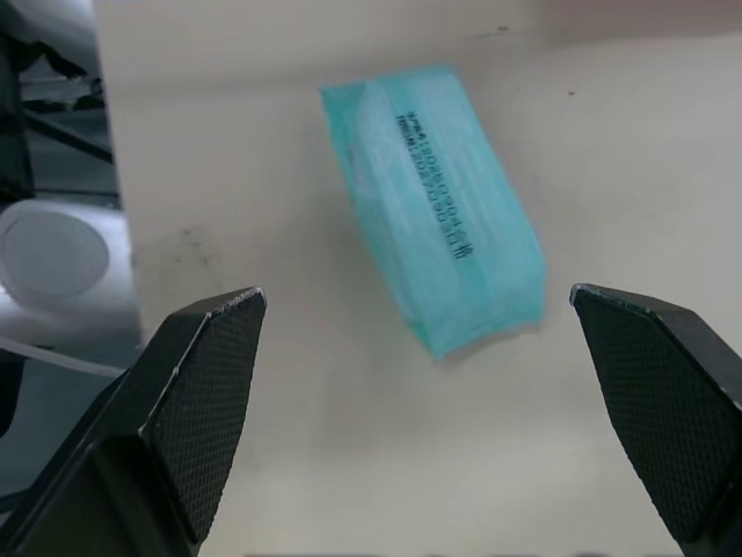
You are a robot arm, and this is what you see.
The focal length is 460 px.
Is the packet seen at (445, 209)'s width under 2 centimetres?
nope

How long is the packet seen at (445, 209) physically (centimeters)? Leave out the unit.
8.8

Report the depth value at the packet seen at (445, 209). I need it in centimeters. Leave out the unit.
13.2

